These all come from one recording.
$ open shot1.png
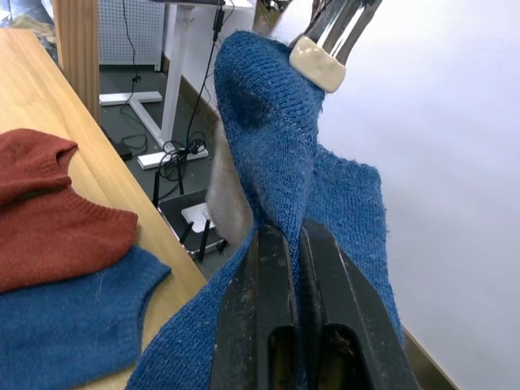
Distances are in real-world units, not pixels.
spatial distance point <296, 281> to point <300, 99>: 0.064 m.
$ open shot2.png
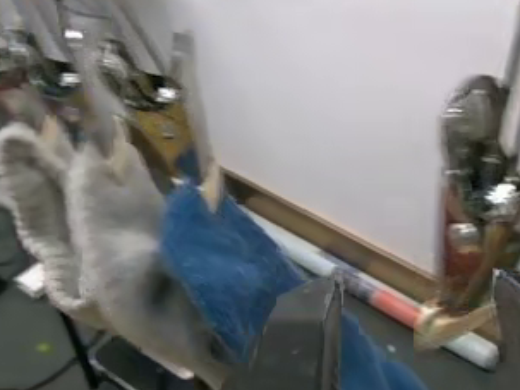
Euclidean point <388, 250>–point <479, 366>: 0.274 m.
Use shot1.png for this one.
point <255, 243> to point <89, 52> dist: 0.470 m.
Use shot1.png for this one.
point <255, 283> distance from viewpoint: 0.067 m.
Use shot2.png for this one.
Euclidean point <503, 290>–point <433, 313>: 0.112 m.
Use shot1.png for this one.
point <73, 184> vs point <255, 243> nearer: Point <255, 243>.
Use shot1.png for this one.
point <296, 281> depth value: 0.077 m.
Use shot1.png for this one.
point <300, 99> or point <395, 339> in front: Point <395, 339>.
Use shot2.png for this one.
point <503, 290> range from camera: 0.094 m.
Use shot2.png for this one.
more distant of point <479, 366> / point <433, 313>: Point <479, 366>.
